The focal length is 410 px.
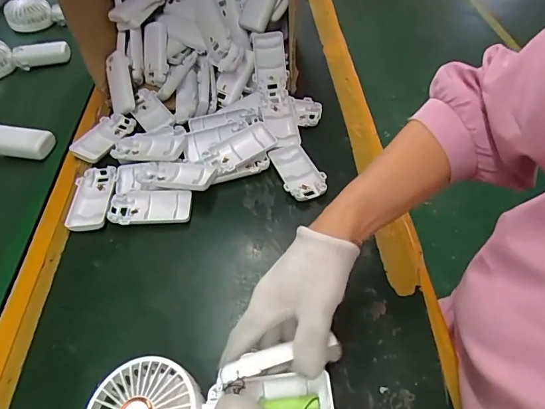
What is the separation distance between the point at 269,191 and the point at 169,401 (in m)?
0.27

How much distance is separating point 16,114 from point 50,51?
145 mm

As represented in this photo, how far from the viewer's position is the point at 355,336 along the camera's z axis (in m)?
0.38

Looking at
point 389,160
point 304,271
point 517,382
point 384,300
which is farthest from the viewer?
point 384,300

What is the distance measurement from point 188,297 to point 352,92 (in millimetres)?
399

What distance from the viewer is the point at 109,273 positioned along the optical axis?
436mm

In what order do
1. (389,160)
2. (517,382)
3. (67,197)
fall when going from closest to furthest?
(517,382) < (389,160) < (67,197)

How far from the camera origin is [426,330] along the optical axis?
15.02 inches

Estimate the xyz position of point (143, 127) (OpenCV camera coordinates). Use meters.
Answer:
(-0.188, -0.112, 0.595)

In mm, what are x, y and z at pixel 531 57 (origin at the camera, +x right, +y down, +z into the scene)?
(198, -113, 312)

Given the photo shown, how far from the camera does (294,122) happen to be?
1.855 feet

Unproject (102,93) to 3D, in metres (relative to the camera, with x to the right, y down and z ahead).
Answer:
(-0.252, -0.165, 0.606)

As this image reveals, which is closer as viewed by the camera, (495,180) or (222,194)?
(495,180)

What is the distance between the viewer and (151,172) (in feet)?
1.69

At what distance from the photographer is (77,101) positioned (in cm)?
79.8

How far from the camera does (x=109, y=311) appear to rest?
1.333 ft

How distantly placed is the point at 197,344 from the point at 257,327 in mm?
92

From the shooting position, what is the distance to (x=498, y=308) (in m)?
0.28

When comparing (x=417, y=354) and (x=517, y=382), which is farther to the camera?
(x=417, y=354)

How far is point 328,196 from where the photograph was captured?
0.49 meters

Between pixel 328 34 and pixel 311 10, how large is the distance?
0.328ft

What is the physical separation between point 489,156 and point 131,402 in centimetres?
35.5

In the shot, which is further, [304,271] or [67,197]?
[67,197]
